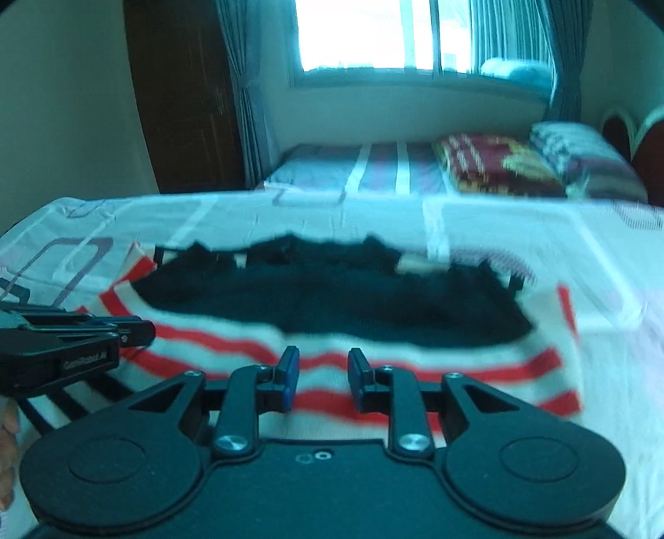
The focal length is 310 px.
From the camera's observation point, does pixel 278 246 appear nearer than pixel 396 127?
Yes

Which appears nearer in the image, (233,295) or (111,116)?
(233,295)

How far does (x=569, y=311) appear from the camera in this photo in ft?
0.668

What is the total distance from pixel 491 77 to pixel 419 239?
69.92 inches

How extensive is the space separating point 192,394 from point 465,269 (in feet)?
0.839

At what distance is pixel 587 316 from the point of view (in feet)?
0.709

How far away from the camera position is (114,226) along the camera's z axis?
0.460 meters

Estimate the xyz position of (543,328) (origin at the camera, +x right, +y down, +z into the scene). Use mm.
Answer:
(172, 37, 199)

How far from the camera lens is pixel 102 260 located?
0.379 metres

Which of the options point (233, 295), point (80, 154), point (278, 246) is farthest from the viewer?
point (80, 154)

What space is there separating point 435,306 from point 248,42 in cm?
183.4

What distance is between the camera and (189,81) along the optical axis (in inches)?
63.72

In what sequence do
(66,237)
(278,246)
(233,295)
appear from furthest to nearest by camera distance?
(66,237), (278,246), (233,295)

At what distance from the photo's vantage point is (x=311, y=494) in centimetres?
4.4

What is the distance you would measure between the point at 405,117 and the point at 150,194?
1.999 m

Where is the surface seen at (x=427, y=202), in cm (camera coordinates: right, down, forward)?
(14.2, -11.1, 40.6)

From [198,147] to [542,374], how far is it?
230.6 cm

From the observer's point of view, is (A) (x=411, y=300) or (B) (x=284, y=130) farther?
(B) (x=284, y=130)

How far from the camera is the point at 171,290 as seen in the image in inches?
10.92

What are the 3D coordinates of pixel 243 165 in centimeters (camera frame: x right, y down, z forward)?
(-56.8, -80.0, 195.6)

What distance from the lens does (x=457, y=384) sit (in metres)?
0.083

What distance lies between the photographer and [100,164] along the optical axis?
1613 millimetres
